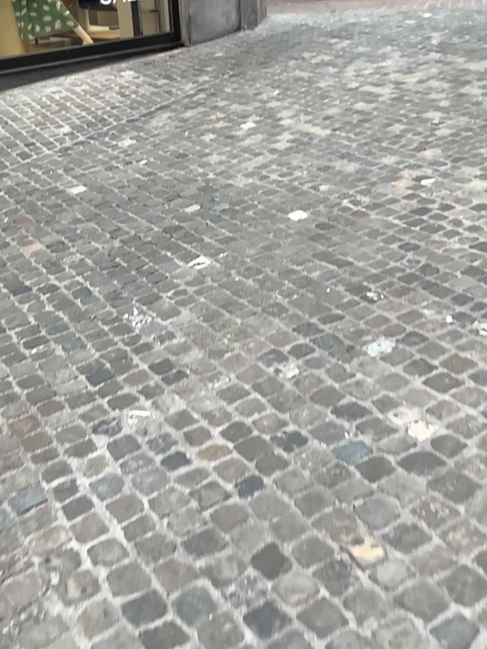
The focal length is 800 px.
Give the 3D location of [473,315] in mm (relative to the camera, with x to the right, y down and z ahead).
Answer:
(793, -31, 2774)

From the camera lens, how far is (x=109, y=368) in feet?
9.13

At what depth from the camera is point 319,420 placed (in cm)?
235

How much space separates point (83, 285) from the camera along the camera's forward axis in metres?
3.42

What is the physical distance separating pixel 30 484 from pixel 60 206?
2.37 m

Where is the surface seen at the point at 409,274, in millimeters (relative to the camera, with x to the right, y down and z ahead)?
(647, -196, 3123)

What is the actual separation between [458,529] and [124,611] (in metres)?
0.80

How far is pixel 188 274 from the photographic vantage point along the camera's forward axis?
3373mm

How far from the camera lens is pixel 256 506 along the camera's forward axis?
6.78 feet

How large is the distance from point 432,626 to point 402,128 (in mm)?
3654

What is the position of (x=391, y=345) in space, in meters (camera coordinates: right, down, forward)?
(0.49, 0.07, 2.67)

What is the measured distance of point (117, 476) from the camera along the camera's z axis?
7.39 feet

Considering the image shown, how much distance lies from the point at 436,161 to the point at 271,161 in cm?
92

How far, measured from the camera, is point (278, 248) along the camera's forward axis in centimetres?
350

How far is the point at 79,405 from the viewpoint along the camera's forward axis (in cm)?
260

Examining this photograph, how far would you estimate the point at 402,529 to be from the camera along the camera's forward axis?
76.0 inches

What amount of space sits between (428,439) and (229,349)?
83cm

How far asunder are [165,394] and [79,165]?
2.77 m
